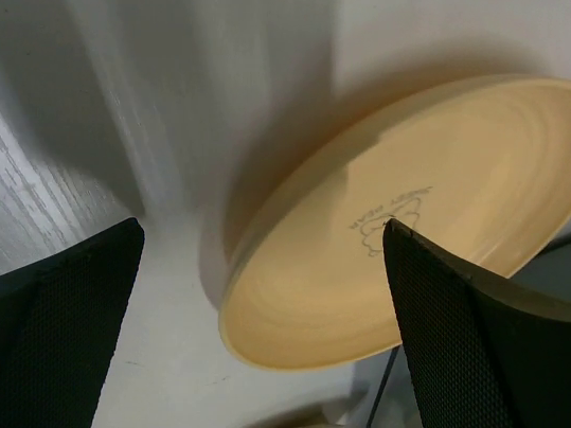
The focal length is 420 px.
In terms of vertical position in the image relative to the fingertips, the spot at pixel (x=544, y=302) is further down.
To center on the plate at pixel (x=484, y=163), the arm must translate right.
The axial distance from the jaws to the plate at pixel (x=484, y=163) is 5.1 cm.
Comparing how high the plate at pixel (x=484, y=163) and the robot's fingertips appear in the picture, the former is higher.
